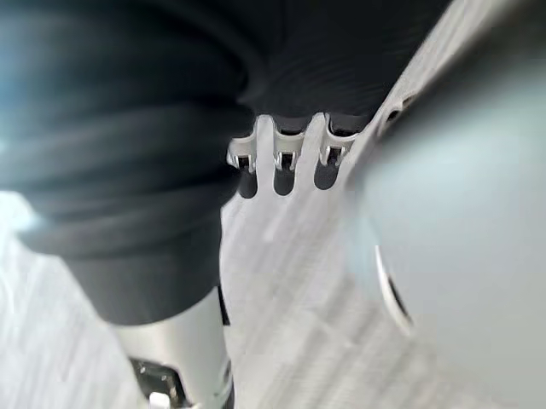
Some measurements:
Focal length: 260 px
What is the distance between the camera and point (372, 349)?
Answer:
About 57 centimeters
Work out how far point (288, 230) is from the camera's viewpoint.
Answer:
About 67 centimeters
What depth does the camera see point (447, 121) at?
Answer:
About 11 centimeters
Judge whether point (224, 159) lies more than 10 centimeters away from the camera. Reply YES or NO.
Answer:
NO
